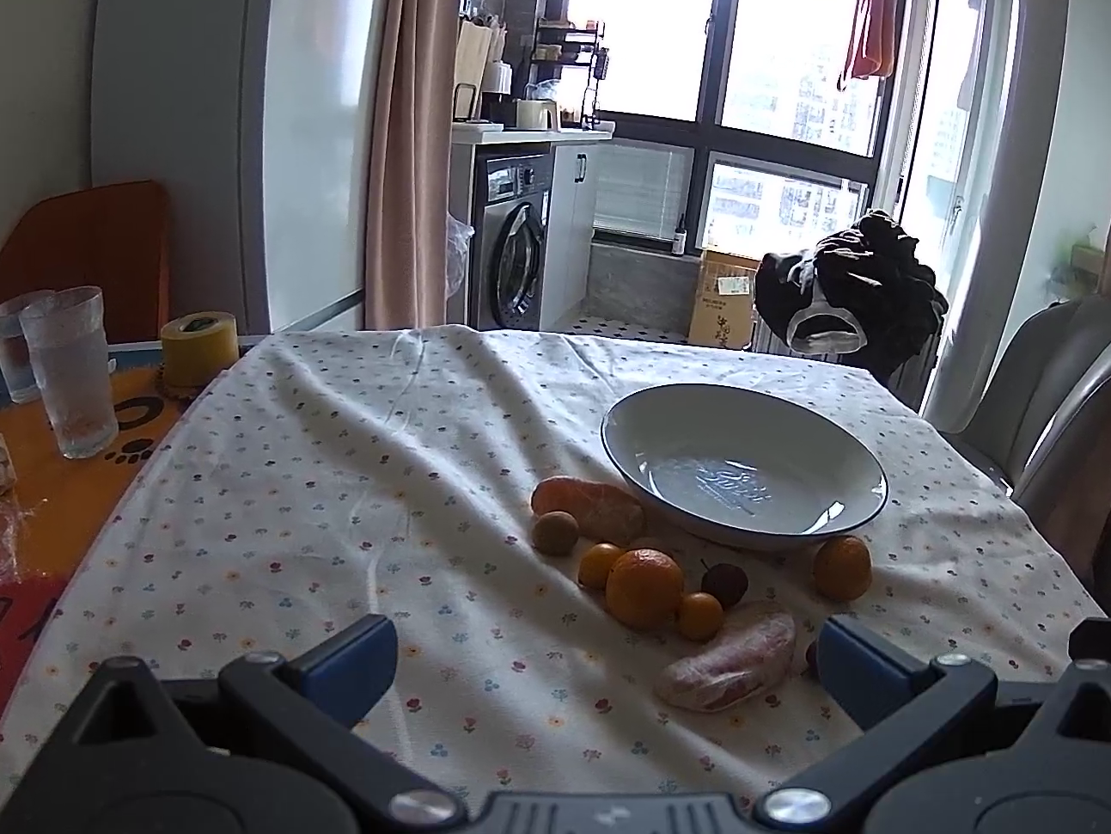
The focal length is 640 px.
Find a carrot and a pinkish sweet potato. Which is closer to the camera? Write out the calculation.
Carrot: at (588, 507), depth ~ 39.7 cm
Pinkish sweet potato: at (729, 662), depth ~ 29.5 cm
Compare the depths: 29.5 < 39.7
Answer: pinkish sweet potato
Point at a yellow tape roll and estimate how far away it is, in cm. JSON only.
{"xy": [198, 346], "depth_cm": 49.6}
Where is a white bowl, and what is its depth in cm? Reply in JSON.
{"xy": [833, 445], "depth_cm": 48.3}
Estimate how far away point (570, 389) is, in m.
0.568
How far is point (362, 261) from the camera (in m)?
1.243
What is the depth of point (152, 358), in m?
0.549
